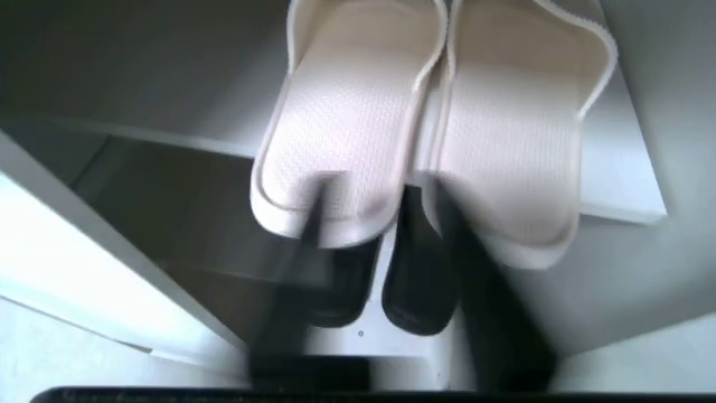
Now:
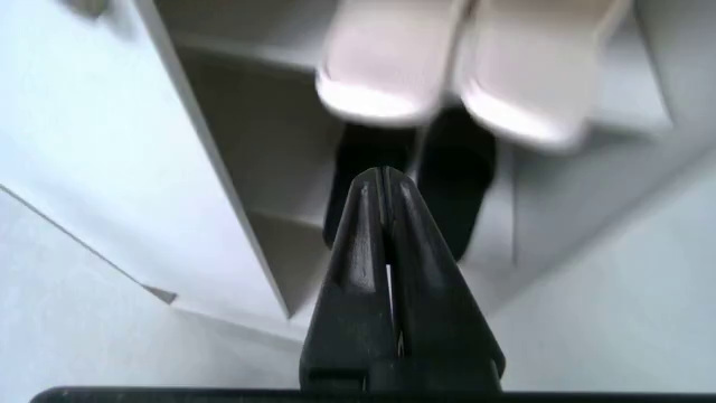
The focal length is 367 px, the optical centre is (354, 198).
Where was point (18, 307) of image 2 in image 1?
out of view
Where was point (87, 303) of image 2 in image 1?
[61, 349]
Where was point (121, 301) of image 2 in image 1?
[97, 345]
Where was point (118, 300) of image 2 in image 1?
[94, 344]
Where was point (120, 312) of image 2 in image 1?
[96, 358]
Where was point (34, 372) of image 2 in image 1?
out of view
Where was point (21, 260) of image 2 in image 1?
out of view
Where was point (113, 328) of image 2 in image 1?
[89, 376]
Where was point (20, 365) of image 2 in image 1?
out of view
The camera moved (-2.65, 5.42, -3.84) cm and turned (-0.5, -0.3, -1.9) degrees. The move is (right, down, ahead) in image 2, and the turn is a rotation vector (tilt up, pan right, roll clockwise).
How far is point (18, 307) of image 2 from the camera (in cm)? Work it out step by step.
Same point in image 1: out of view, so can't triangulate
Depth ≈ 78.4 cm
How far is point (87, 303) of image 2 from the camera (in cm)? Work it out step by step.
Same point in image 1: (61, 349)
Lens distortion: small
Without the rotation = (61, 349) rotated by (0.5, 0.3, 1.9) degrees = (60, 335)
Parallax in y = 335 - 303 = 32 px
Pixels from centre = 335 - 198 = 137 px
Depth = (focal length * move down - pixels from centre * move ahead) / parallax = (367 * 5.42 - 137 * (-3.84)) / 32 = (1989.14 - (-526.08)) / 32 = 2515.22 / 32 = 78.6 cm
